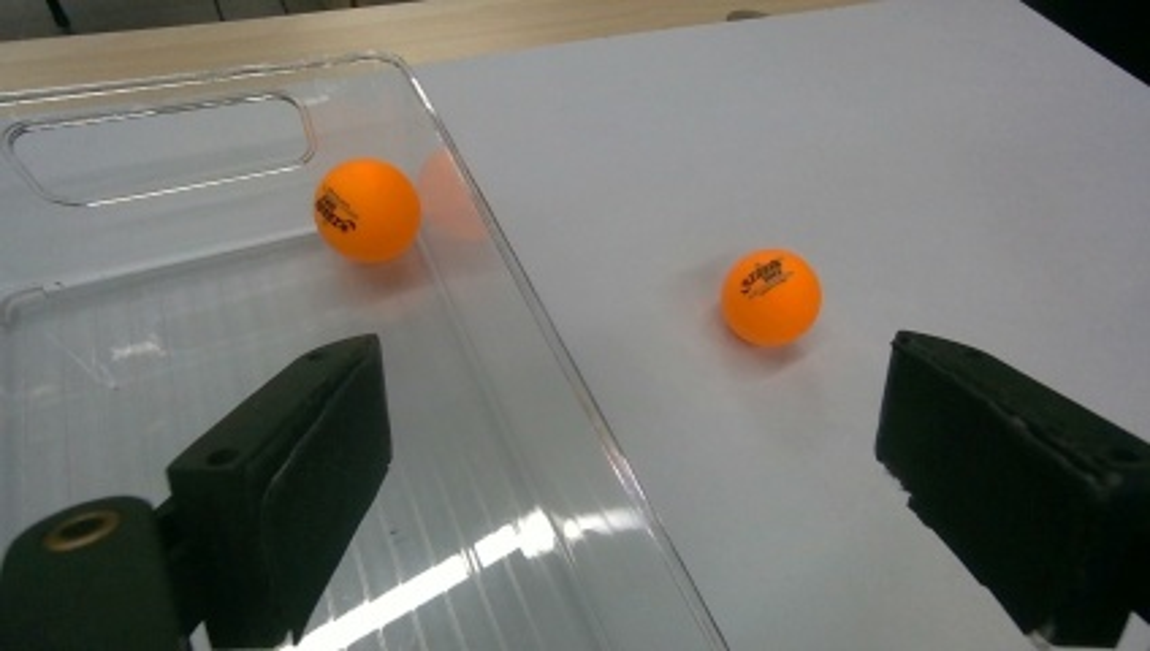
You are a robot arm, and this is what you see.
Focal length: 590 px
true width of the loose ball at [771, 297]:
3.8 cm
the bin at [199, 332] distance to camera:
22.0 cm
